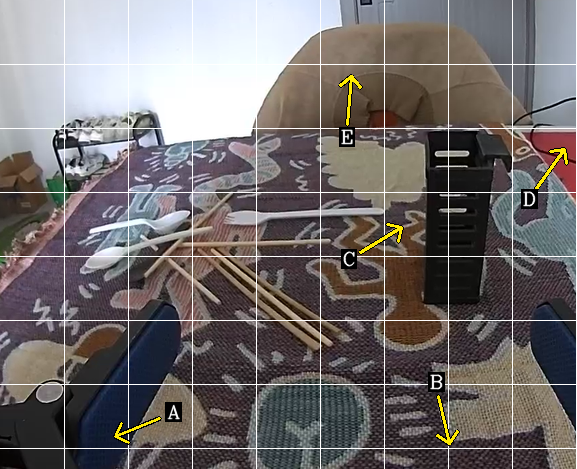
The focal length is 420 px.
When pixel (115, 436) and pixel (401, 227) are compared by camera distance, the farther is pixel (401, 227).
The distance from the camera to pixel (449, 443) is 22 cm.
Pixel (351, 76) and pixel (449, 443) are 77 cm apart.
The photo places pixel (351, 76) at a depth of 83 cm.
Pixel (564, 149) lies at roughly 51 cm from the camera.
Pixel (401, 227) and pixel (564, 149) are 33 cm apart.
